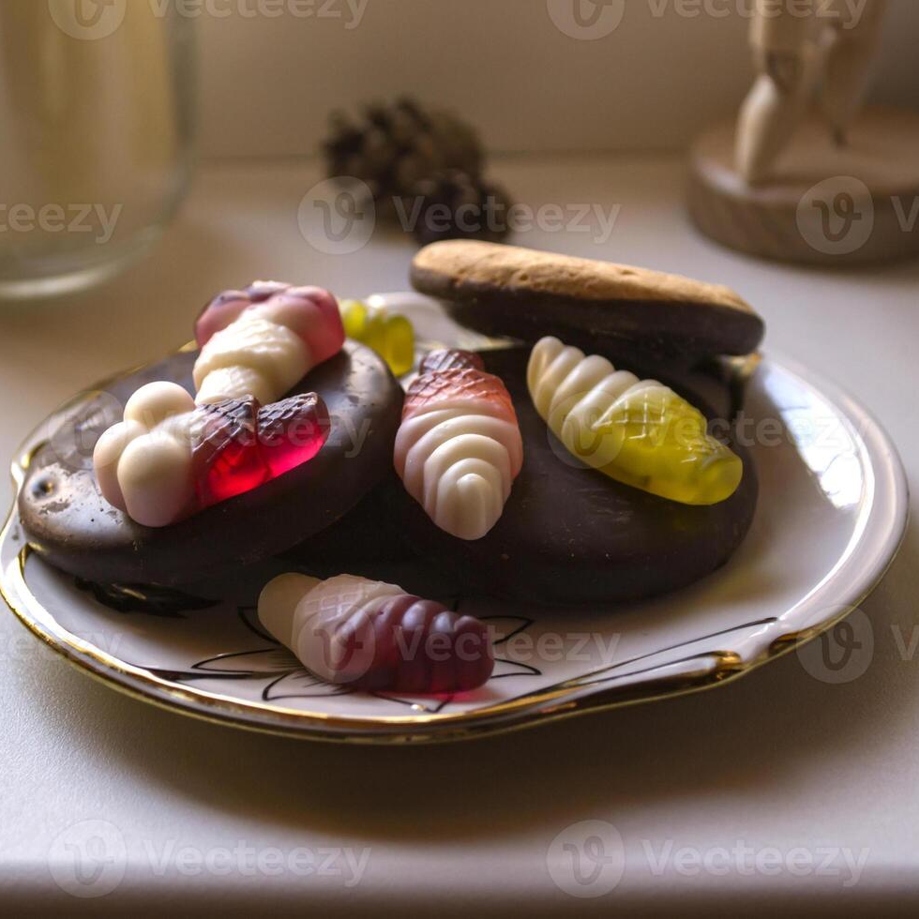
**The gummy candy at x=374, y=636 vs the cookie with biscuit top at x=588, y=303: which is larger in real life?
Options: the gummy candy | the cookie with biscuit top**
the cookie with biscuit top

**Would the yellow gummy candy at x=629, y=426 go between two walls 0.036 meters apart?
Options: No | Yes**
Yes

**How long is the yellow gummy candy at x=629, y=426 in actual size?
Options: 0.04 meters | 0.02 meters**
0.04 meters

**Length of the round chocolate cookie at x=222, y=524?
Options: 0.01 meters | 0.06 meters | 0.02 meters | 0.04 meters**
0.06 meters

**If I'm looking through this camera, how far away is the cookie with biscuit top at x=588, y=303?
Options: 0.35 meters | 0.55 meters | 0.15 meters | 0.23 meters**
0.35 meters

